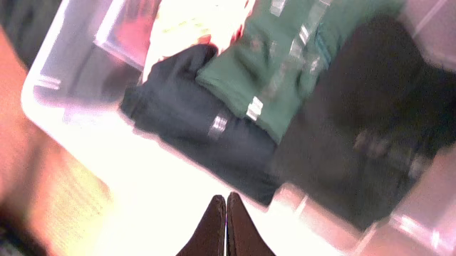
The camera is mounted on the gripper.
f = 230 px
Relative to my gripper, is the dark garment at <383, 94> on the left or the right?
Right.
need the TCP aimed at the dark garment at <383, 94>, camera frame up or down?
Up.
Determine the axial distance between the fingertips and the dark garment at <383, 94>. Round it. Write numbers in words.
Eleven centimetres.
